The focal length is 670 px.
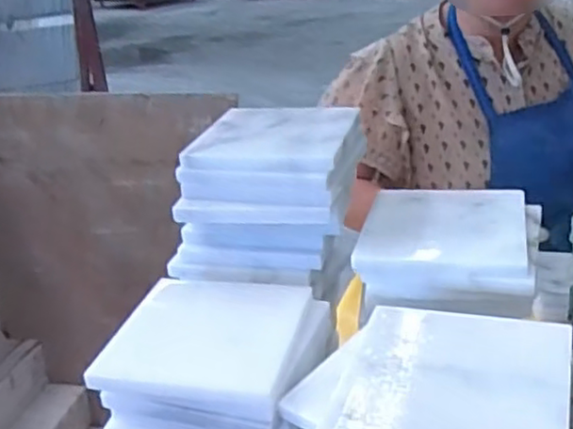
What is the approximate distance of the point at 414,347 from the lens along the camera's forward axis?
33.0 cm

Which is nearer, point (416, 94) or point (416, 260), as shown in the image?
point (416, 260)

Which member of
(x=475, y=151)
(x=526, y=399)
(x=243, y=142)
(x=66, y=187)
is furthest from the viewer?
(x=66, y=187)

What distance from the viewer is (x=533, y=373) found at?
0.301m

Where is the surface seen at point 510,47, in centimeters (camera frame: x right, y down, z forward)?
(32.3, -24.2, 96.8)

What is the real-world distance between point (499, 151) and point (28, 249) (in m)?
1.130

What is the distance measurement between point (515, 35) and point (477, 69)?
72mm

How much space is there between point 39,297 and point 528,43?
1.247 metres

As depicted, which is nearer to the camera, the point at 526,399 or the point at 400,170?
the point at 526,399

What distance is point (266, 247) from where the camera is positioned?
45.3 cm

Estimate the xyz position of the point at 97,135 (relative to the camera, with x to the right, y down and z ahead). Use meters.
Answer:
(-0.411, -0.173, 1.475)

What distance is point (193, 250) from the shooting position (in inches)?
18.47

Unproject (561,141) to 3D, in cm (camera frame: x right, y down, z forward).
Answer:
(41.4, -11.0, 100.9)

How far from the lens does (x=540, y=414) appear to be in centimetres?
28.1

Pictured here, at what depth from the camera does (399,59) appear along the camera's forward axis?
1.008m

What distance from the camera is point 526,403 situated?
286 millimetres

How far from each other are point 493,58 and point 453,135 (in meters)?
0.123

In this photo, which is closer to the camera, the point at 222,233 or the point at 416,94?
the point at 222,233

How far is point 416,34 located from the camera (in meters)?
1.019

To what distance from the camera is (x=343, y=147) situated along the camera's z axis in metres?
0.435

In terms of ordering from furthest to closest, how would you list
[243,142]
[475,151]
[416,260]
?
[475,151] → [243,142] → [416,260]

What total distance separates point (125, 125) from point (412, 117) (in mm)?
697

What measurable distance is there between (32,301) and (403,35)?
1.140 metres
